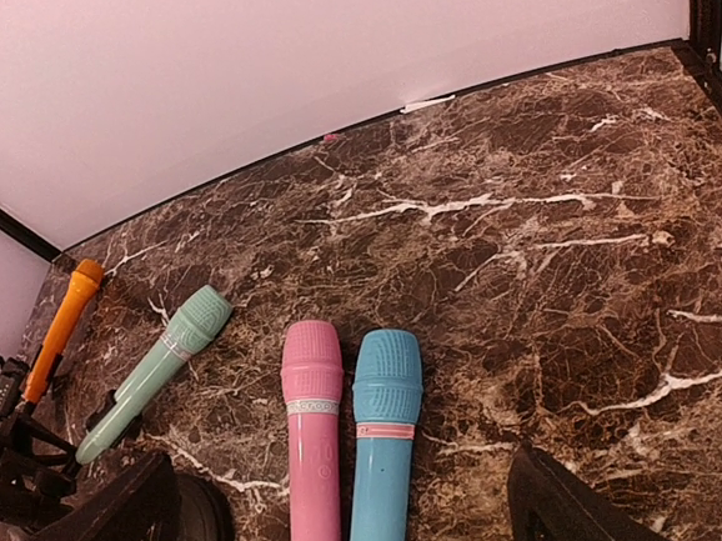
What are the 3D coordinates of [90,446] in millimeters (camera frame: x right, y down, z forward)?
(-275, 183, 353)

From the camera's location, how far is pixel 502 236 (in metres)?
0.315

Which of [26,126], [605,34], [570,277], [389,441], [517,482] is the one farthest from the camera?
[26,126]

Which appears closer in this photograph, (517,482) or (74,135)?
(517,482)

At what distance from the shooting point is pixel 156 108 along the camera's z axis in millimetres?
482

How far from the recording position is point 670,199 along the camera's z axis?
10.19 inches

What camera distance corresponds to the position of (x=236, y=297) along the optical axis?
41.6 cm

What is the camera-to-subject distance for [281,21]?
385 millimetres

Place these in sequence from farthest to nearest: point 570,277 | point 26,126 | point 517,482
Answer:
point 26,126
point 570,277
point 517,482

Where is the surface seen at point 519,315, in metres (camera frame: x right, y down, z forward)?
(0.108, 0.031, 0.279)

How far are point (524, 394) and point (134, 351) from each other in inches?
16.77

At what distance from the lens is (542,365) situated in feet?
0.834

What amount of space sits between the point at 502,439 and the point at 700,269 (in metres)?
0.176

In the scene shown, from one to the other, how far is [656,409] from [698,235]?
12.6 centimetres

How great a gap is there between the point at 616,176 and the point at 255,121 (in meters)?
0.410

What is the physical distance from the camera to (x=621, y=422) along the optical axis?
21.2 centimetres

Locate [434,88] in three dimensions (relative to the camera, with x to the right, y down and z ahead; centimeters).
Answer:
(8.4, -20.5, 44.9)

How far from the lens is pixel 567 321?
260mm

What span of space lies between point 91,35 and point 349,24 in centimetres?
30.5

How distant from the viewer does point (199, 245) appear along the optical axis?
1.617ft

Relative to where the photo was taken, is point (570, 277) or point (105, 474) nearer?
point (570, 277)

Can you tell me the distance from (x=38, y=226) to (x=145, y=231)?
15.34 inches

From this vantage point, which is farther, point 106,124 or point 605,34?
point 106,124
